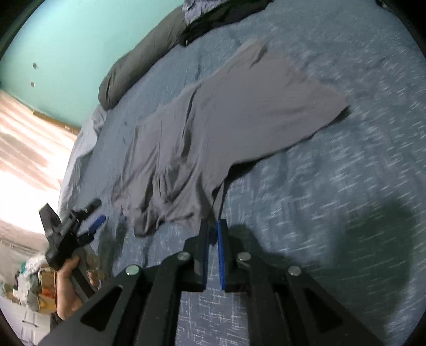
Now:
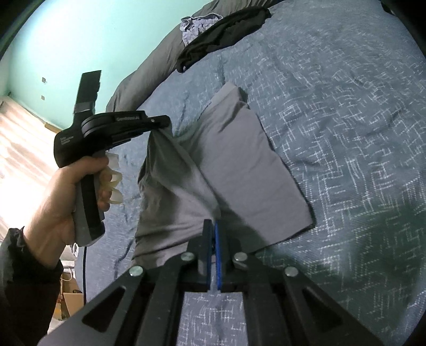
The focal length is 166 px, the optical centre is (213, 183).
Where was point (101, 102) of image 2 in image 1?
[92, 85]
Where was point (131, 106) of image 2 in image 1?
[128, 81]
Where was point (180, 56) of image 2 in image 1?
[184, 32]
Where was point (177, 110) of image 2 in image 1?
[190, 68]
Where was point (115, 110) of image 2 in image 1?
[109, 89]
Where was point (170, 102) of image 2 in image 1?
[178, 67]
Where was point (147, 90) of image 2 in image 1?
[145, 66]
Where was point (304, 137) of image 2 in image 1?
[323, 66]
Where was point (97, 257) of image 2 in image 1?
hidden
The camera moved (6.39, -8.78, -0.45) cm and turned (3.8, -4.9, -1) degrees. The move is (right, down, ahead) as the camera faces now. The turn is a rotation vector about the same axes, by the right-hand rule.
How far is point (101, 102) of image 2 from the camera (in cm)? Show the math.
Same point in image 1: (92, 85)
Lens distortion: too large to triangulate
Depth ≈ 115.4 cm
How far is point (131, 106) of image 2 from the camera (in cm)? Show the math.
Same point in image 1: (128, 81)
Lens distortion: too large to triangulate
Depth ≈ 86.9 cm
